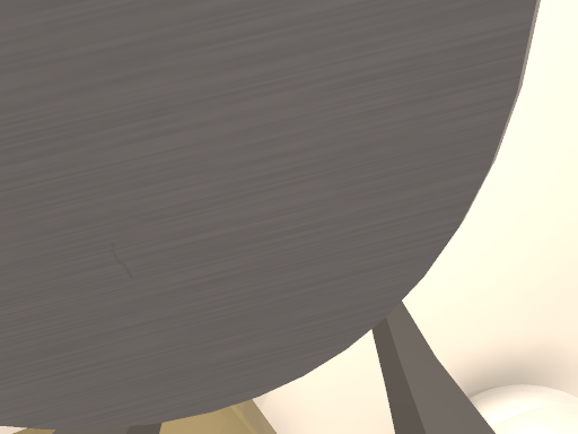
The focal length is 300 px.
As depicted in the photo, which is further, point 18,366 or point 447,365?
point 447,365

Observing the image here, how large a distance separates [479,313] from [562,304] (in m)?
0.063

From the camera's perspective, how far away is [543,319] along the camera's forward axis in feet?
0.692

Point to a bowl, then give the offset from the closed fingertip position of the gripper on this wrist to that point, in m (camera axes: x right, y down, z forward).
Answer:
(526,401), offset (0.162, 0.103, 0.077)

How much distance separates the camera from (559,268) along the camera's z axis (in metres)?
0.190

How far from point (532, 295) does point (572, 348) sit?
8.4 centimetres

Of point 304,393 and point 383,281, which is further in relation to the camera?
point 304,393

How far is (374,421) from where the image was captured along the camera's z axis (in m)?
0.239

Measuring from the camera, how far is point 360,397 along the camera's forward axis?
0.730 feet

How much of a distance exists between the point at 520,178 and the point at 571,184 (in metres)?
0.033

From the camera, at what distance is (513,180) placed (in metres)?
0.156

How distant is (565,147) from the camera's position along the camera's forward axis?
152mm

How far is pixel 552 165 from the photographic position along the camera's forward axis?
0.511 feet

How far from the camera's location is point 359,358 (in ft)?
0.666

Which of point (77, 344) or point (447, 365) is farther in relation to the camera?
point (447, 365)

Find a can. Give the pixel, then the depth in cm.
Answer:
(228, 188), 2.3 cm

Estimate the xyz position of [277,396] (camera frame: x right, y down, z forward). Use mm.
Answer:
(-8, 125, 209)

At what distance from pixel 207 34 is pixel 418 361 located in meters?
0.093

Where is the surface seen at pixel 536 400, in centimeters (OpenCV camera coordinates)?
(16.5, 12.2, 19.9)
